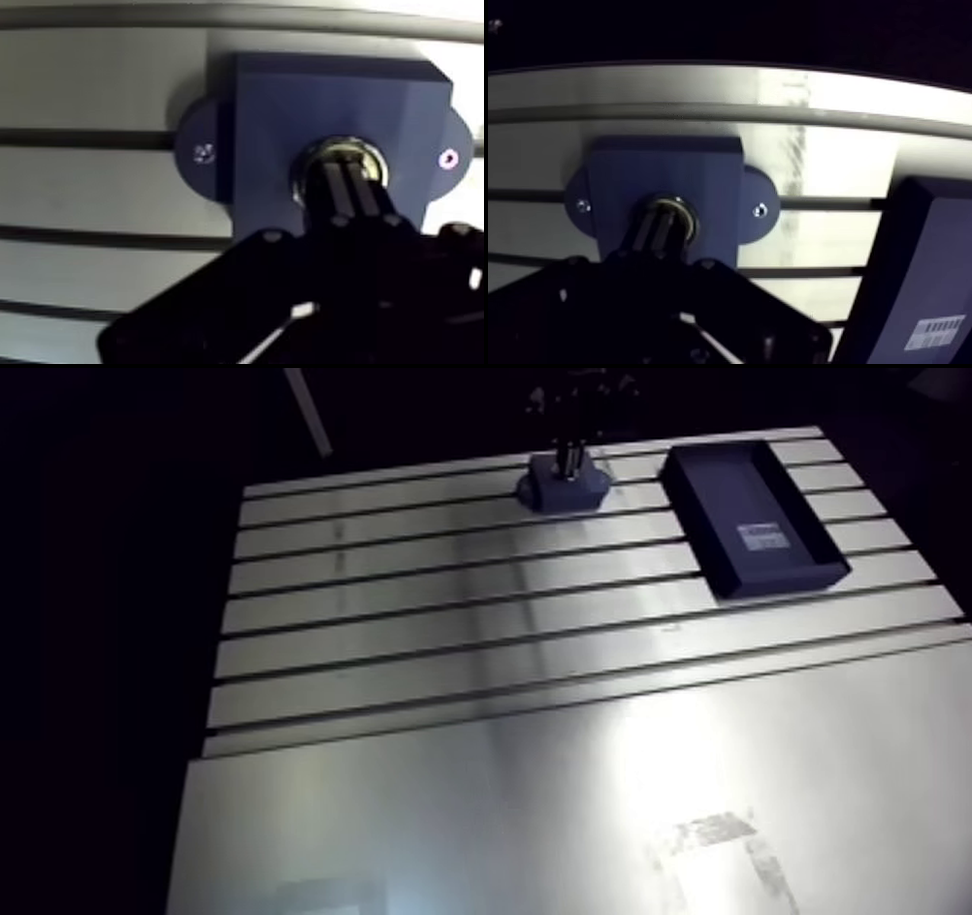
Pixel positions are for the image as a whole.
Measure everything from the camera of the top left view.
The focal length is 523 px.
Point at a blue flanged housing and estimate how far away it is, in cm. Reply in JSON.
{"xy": [261, 111], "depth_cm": 17.1}
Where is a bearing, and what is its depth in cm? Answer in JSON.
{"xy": [344, 150], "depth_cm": 17.4}
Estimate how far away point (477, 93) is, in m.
0.195
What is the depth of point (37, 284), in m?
0.235
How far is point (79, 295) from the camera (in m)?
0.238
